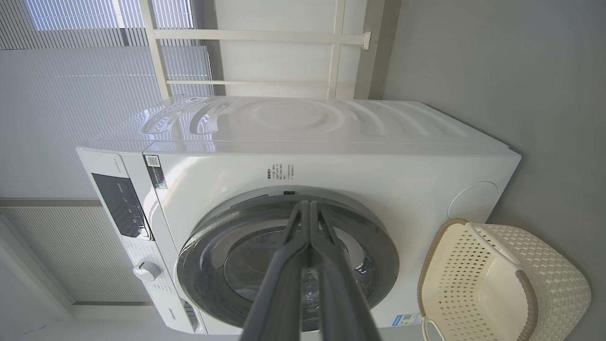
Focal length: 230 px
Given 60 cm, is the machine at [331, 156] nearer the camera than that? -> yes
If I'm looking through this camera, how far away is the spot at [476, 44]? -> 53.7 cm
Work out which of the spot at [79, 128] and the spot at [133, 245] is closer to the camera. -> the spot at [133, 245]
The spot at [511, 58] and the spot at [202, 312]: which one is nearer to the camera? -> the spot at [511, 58]
